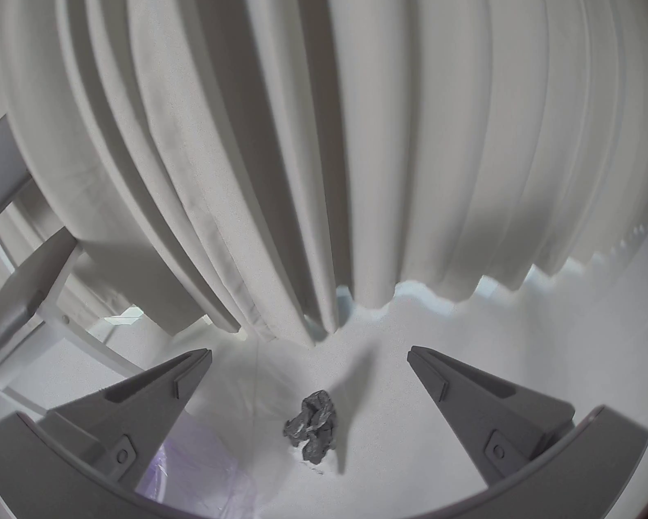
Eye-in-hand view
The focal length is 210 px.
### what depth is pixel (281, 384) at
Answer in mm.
459 millimeters, roughly.

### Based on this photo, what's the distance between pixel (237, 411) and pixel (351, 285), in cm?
The distance is about 40.6 centimeters.

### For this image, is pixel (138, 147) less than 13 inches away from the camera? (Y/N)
Y

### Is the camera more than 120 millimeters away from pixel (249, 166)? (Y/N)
Y

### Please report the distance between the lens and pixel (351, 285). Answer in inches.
That's 19.3 inches.

